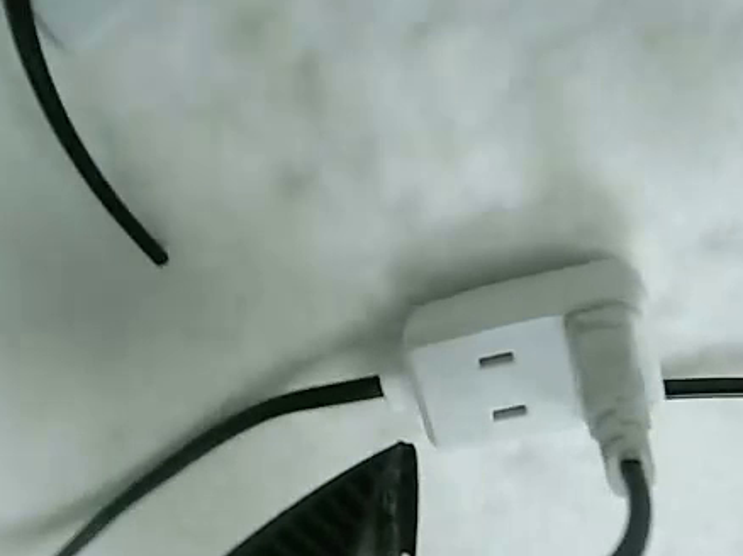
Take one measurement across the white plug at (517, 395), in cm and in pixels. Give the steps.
Physical size: about 4.8 cm
Edge pixels: (423, 414), (656, 367)
Size in pixels = sqrt((656 - 423)^2 + (414 - 367)^2) = 238 px
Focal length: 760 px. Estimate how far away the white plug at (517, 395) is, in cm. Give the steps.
Distance from the camera = focal length * physical size / size in pixels = 760 * 4.8 / 238 = 15.3 cm
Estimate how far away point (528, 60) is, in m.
0.139
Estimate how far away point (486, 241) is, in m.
0.156
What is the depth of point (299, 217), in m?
0.154
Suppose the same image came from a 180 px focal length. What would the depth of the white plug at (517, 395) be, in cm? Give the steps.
Distance from the camera = focal length * physical size / size in pixels = 180 * 4.8 / 238 = 3.6 cm
